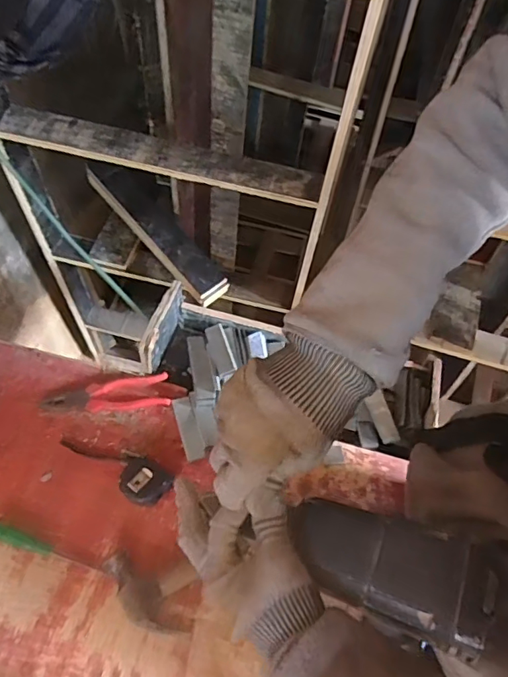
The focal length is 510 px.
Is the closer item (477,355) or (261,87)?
(477,355)

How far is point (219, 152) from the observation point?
80.9cm

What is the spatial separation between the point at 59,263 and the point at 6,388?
1.382 ft

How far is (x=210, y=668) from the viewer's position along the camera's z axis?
2.070 feet

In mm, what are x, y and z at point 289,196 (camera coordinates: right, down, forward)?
(54, -217, 779)

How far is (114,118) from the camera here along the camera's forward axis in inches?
49.34

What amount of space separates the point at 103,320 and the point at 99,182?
38.4 centimetres

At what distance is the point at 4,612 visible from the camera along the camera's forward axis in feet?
2.142

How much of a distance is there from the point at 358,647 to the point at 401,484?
453 mm

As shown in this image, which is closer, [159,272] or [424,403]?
[424,403]

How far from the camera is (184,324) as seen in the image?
90.0cm

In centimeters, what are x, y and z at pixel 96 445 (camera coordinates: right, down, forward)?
(-23.8, 16.2, 77.2)

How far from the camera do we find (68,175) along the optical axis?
1.226m

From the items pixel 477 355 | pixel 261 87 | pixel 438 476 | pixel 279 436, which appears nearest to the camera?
pixel 279 436

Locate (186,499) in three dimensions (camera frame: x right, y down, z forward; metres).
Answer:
(-0.060, 0.144, 0.454)

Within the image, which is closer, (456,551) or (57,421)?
(456,551)

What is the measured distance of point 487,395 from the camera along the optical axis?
147.1 cm

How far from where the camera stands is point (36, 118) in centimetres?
80.0

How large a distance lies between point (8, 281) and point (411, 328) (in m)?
0.964

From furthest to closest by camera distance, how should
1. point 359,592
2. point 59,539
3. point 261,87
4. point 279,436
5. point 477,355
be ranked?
point 261,87, point 477,355, point 59,539, point 359,592, point 279,436

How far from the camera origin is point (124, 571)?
26.12 inches

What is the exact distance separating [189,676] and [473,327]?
0.738 metres

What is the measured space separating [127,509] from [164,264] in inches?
20.51
